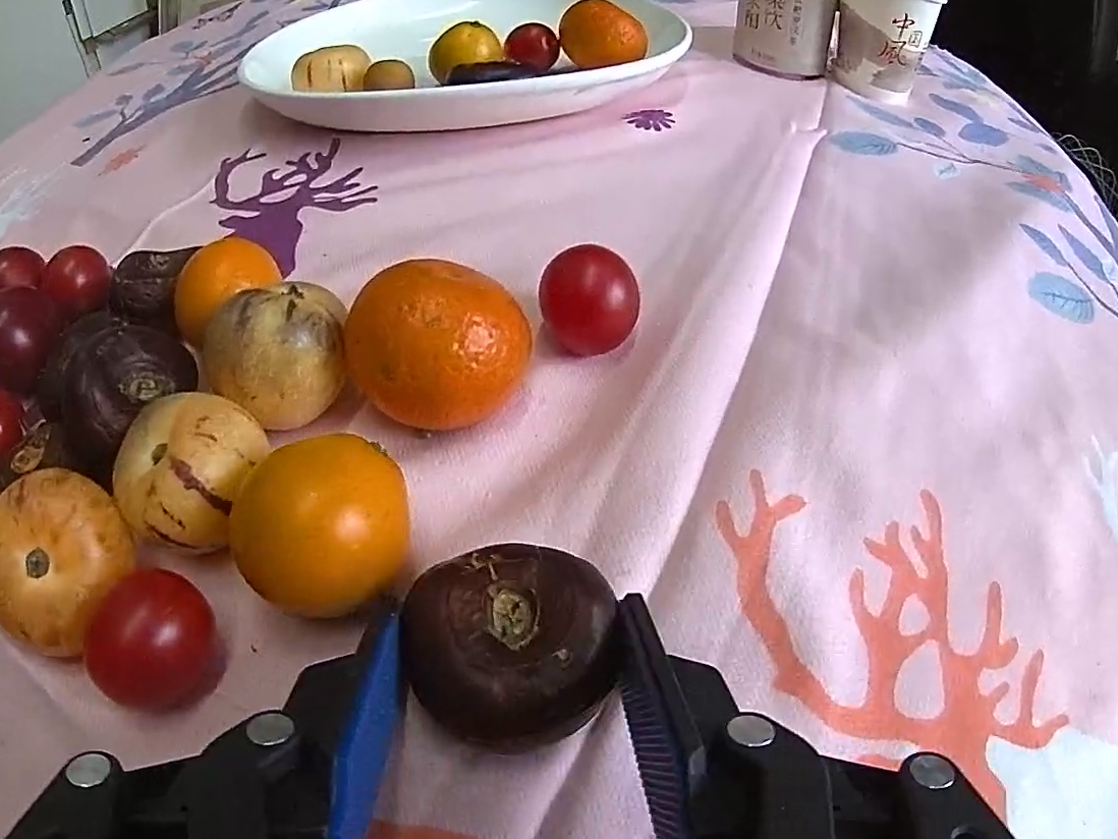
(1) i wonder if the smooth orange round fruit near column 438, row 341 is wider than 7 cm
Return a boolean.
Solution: False
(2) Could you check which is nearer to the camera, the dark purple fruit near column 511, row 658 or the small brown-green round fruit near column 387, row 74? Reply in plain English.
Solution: Comparing the dark purple fruit near column 511, row 658 with the small brown-green round fruit near column 387, row 74, the nearer to the camera is the dark purple fruit.
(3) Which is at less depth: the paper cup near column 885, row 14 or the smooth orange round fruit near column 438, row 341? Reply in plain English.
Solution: When the paper cup near column 885, row 14 and the smooth orange round fruit near column 438, row 341 are compared by distance to the camera, the closer is the smooth orange round fruit.
